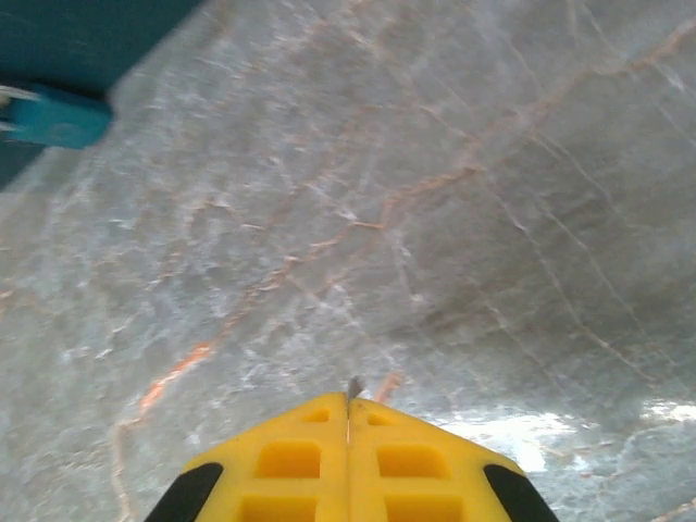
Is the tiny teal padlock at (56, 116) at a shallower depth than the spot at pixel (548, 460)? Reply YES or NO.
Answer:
NO
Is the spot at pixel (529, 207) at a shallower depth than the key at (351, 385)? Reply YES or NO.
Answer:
YES
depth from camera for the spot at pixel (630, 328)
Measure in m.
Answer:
approximately 0.102 meters
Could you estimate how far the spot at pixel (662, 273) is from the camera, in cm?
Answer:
approximately 9.8 centimeters
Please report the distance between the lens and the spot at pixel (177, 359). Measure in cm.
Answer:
approximately 16.6 centimeters
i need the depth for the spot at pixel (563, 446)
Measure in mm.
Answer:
approximately 112 millimeters
